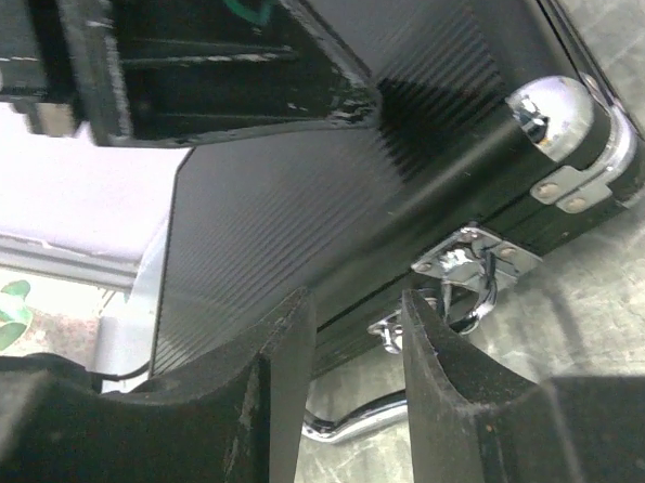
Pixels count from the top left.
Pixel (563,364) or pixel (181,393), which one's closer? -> pixel (181,393)
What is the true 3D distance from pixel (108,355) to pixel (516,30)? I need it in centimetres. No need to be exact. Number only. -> 69
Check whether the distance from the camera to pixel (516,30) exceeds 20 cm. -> No.
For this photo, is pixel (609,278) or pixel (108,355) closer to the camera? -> pixel (609,278)
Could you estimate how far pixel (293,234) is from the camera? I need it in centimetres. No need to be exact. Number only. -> 20
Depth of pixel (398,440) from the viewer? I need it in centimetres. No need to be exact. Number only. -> 21
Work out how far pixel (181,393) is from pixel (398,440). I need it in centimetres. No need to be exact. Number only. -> 17
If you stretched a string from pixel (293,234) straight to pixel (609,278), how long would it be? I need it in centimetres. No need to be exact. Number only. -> 12
